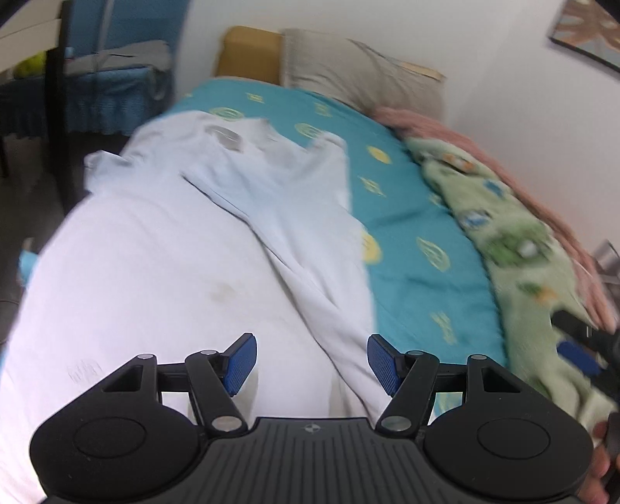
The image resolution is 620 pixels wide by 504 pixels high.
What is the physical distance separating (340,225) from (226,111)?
17.12 inches

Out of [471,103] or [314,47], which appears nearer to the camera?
[314,47]

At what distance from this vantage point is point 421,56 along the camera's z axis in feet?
3.07

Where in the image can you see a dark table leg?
[59, 100]

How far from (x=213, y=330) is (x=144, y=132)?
42.9 cm

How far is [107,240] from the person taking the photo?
0.27 meters

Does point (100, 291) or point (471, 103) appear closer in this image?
point (100, 291)

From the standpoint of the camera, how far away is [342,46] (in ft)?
2.62

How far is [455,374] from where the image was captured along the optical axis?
83 mm

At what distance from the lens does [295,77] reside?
32.27 inches

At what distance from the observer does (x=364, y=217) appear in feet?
1.55

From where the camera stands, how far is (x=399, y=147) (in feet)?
2.72

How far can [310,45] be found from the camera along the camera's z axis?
0.78m

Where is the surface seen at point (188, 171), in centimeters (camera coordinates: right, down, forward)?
(-18.4, -14.5, 38.0)

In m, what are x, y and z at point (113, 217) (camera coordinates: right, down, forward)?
(-0.245, -0.064, 0.289)

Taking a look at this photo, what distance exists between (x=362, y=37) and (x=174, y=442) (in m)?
1.30

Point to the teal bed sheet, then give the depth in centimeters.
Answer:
(418, 216), 58.6 centimeters

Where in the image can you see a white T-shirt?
(186, 247)

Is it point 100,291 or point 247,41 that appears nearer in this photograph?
point 100,291

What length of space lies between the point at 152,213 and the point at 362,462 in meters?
0.36
